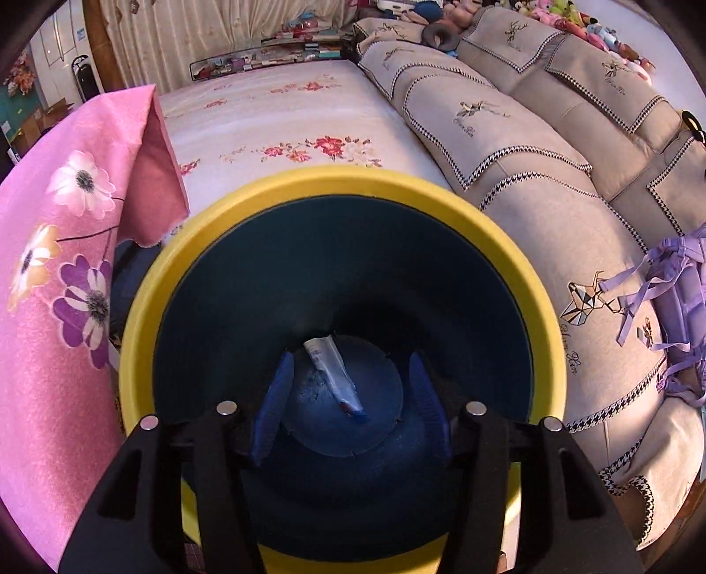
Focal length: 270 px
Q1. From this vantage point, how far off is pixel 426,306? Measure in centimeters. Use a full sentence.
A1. Along the camera's viewing axis, pixel 426,306 is 19.7 cm out.

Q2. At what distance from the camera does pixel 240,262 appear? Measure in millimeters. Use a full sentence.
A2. Seen from the camera, pixel 240,262 lies at a depth of 167 mm.

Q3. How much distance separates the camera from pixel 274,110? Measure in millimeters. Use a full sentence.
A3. Pixel 274,110 lies at roughly 1090 mm from the camera.

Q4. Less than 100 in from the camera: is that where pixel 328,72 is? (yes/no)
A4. yes

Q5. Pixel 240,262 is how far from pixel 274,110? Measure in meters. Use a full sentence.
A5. Measured in 3D, the distance from pixel 274,110 to pixel 240,262 is 1.300 m.

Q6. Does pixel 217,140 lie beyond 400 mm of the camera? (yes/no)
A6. yes

